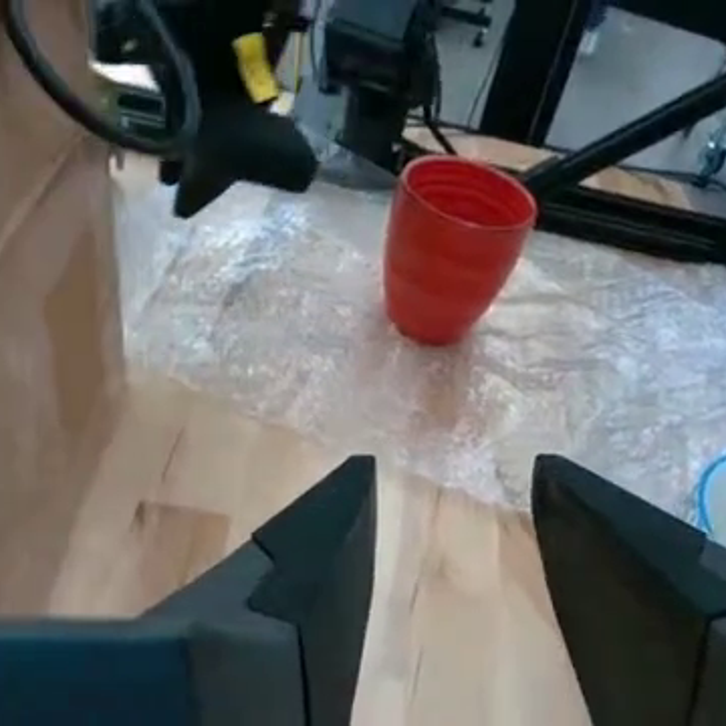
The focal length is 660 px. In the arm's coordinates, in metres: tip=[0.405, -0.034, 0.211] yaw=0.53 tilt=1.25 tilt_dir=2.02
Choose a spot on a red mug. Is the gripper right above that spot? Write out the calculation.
Red mug: pixel (452, 247)
Going straight down, the gripper lands: below the picture
Error right in the picture ≈ 0.046 m
Error up in the picture ≈ 0.280 m
Picture right, in the arm's axes = (cos(yaw), sin(yaw)) = (cos(0.53), sin(0.53)) = (0.863, 0.506)
Picture up, in the arm's axes = (-sin(yaw), cos(yaw)) = (-0.506, 0.863)
Move = error right × picture right + error up × picture up = 0.046 × (0.863, 0.506) + 0.280 × (-0.506, 0.863) = (-0.102, 0.265) m
New position = tip + move = (0.405, -0.034) + (-0.102, 0.265) = (0.303, 0.231) m
Distance to move = √((-0.102)² + 0.265²) = 0.284 m
Lined up (within 0.02 m)? 0.284 ≥ 0.02, so no
